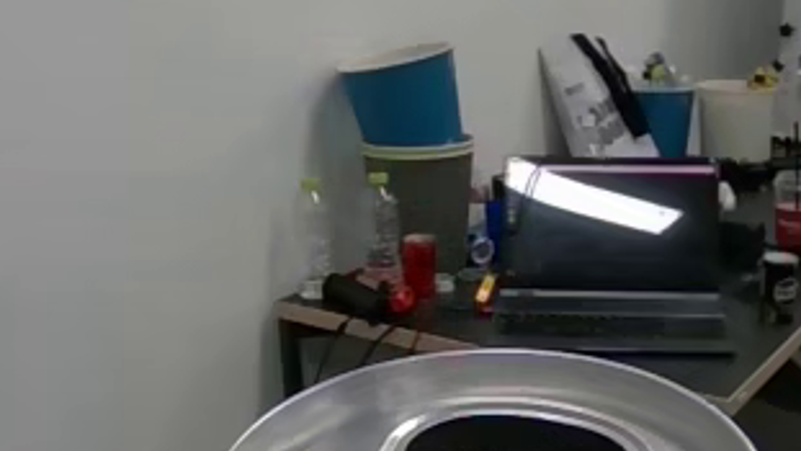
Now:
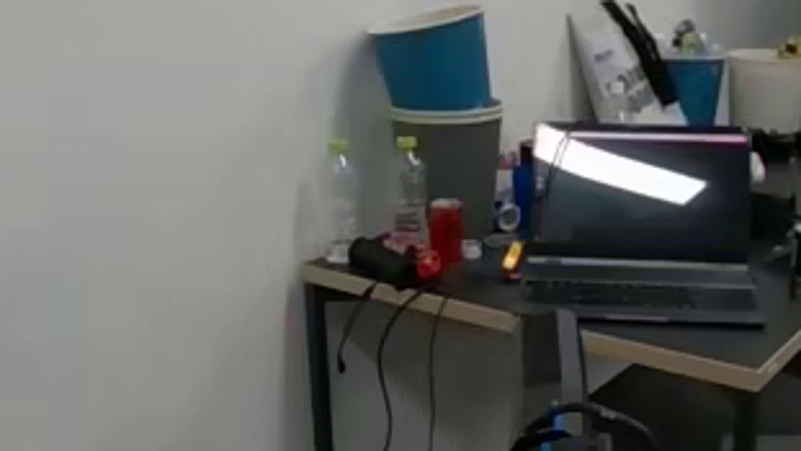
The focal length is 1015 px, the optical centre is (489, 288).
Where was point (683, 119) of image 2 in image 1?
[654, 151]
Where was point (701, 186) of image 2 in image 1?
[672, 217]
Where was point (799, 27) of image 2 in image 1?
[767, 57]
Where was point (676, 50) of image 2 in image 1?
[646, 82]
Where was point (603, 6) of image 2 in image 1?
[574, 40]
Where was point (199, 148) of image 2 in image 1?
[171, 187]
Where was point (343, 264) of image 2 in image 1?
[317, 300]
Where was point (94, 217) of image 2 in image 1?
[65, 258]
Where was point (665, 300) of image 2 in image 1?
[637, 330]
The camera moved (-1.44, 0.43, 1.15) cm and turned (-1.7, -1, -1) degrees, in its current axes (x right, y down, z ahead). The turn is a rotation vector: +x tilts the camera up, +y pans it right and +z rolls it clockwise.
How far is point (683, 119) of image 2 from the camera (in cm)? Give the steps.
Same point in image 1: (654, 151)
Lens distortion: small
Without the rotation = (654, 151) rotated by (1.7, 1, 1) degrees = (676, 123)
Disparity in x = 676 − 683 = -7 px, too small to triangulate
Depth by eye ≈ 245.3 cm
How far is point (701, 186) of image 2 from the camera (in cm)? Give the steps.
Same point in image 1: (672, 217)
Lens distortion: small
Without the rotation = (672, 217) rotated by (1.7, 1, 1) degrees = (692, 190)
Disparity in x = 692 − 701 = -9 px, too small to triangulate
Depth by eye ≈ 163.8 cm
